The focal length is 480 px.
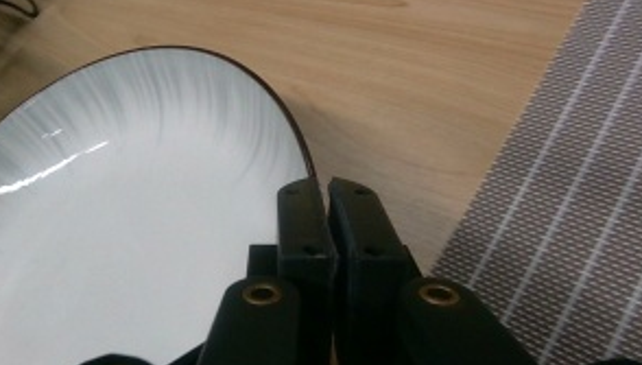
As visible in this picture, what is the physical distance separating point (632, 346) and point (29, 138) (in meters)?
0.223

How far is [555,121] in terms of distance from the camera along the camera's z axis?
0.558 ft

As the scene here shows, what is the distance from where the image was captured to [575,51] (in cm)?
18.2

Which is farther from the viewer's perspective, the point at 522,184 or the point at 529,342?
the point at 522,184

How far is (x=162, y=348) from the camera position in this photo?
15.8 centimetres

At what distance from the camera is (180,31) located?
10.20 inches

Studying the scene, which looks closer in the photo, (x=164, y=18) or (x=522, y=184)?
(x=522, y=184)

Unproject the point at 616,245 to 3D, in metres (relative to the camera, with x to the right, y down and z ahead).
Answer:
(0.085, 0.019, 0.145)

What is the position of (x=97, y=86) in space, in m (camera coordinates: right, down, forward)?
(-0.092, -0.040, 0.188)

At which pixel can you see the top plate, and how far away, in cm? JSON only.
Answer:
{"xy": [86, 265], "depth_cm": 18.3}

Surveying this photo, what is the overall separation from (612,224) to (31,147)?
0.709 ft

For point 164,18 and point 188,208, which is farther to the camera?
point 164,18

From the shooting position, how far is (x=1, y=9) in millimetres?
340

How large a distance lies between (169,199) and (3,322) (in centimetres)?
8.5

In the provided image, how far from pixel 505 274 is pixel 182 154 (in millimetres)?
122

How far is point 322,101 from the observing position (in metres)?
0.205

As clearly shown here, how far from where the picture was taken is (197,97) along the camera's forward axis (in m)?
0.178

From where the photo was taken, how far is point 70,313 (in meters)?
0.176
